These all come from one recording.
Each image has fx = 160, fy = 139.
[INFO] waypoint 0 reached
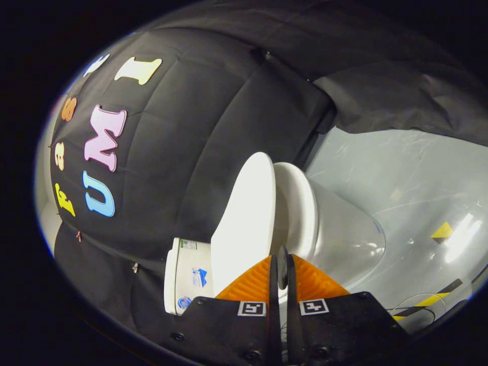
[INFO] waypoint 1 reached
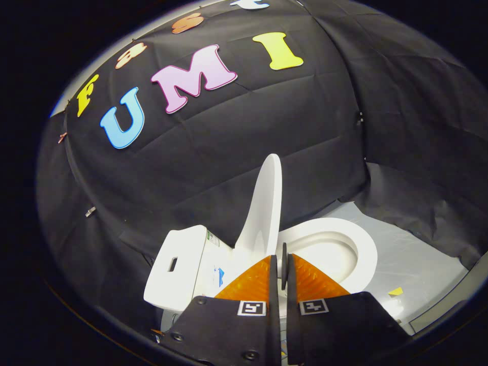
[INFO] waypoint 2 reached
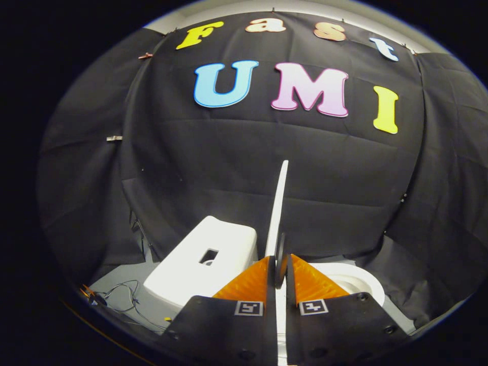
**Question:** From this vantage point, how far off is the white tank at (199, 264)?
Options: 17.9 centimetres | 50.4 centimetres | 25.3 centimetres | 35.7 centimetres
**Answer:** 35.7 centimetres

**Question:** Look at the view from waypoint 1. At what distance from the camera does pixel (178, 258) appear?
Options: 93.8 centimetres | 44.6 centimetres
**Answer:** 44.6 centimetres

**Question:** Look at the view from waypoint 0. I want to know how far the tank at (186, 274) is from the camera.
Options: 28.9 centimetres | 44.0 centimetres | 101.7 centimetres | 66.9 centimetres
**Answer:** 44.0 centimetres

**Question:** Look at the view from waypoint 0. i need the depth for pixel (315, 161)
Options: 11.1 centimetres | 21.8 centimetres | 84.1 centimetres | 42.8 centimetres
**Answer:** 84.1 centimetres

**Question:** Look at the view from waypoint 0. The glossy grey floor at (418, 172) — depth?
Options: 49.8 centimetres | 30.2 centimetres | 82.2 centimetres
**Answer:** 30.2 centimetres

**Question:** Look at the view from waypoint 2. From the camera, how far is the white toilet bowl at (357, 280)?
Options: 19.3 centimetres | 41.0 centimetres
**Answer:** 41.0 centimetres

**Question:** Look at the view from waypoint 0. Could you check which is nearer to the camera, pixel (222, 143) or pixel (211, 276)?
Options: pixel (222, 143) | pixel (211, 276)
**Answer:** pixel (211, 276)

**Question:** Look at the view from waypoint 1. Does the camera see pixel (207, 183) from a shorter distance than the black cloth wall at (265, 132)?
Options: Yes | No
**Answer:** No

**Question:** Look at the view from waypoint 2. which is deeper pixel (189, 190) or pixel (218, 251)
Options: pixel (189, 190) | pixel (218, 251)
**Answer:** pixel (189, 190)

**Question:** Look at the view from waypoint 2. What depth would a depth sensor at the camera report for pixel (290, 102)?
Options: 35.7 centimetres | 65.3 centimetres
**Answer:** 65.3 centimetres

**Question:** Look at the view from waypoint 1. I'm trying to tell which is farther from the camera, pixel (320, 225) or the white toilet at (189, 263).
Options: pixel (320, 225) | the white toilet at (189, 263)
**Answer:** pixel (320, 225)

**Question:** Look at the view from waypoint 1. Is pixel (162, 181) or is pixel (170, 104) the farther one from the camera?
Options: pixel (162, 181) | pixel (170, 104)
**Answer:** pixel (162, 181)

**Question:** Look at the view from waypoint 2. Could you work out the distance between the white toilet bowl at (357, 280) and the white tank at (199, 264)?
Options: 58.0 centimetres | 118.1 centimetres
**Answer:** 58.0 centimetres

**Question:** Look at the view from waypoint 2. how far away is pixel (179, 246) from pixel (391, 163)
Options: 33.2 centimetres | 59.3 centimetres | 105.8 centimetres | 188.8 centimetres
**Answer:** 105.8 centimetres

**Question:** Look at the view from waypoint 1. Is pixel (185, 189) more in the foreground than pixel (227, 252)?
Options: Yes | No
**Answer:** No

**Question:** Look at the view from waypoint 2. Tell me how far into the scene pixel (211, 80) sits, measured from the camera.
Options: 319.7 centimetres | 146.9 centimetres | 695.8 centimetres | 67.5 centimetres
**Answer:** 67.5 centimetres

